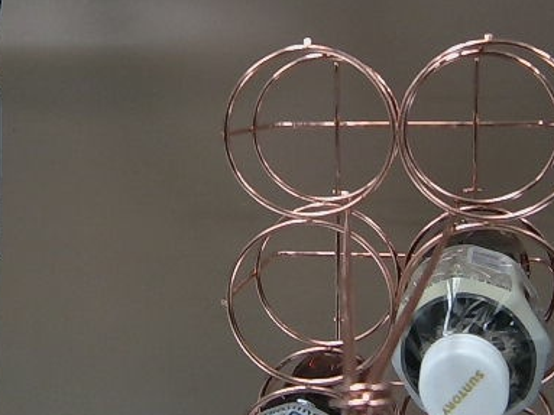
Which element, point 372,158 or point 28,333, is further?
point 28,333

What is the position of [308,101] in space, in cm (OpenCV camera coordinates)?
(2.7, -9.1, 57.6)

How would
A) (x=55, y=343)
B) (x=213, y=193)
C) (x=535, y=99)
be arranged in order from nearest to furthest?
(x=535, y=99), (x=213, y=193), (x=55, y=343)

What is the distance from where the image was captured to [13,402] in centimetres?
66.3

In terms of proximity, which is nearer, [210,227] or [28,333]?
[210,227]

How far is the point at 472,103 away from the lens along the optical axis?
1.798 feet

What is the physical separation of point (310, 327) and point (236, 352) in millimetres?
71

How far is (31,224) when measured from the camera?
640mm

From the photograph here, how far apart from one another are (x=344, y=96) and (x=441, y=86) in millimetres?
82

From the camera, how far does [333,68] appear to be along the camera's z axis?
1.867ft

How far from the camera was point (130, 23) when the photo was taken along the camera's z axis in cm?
60.0

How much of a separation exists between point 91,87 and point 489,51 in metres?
0.351

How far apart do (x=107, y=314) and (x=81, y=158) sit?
146 millimetres

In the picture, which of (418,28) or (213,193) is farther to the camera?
(213,193)

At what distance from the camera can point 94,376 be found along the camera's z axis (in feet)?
2.112

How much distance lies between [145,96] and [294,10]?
0.505 ft

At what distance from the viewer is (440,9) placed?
545 mm

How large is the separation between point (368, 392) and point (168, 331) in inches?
15.58

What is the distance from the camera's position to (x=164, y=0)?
59.2cm

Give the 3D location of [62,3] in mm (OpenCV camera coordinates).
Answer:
(-195, -186, 611)

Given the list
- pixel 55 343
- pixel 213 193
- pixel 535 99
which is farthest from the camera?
pixel 55 343

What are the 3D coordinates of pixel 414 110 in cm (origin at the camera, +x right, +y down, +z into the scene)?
(11.6, -8.2, 55.9)

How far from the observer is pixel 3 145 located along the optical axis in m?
0.637
